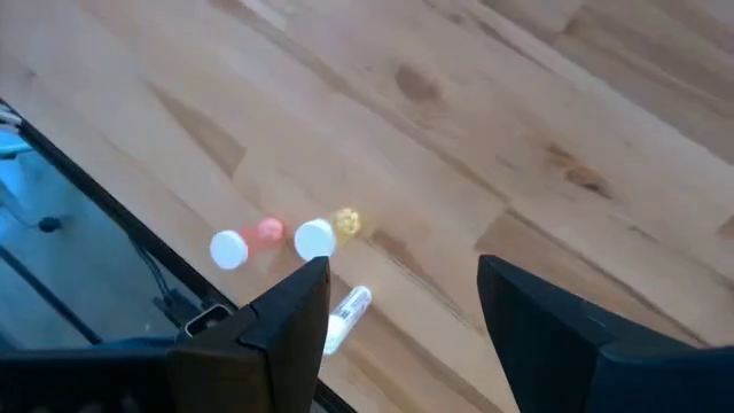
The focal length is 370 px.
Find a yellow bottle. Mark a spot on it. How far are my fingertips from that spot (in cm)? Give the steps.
Where the fingertips would meet: at (409, 270), depth ≈ 10.9 cm
Yellow bottle: at (323, 233), depth ≈ 23.1 cm
Forward = object depth - fingertip depth = 23.1 - 10.9 = 12.2 cm
Right of the fingertips ≈ -4.2 cm
Down from the fingertips ≈ -0.2 cm
Straight-line distance = √(forward² + right² + down²) = √(12.2² + (-4.2)² + (-0.2)²) = 12.9 cm
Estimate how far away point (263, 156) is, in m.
0.304
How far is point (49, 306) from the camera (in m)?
1.751
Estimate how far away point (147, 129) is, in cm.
33.6
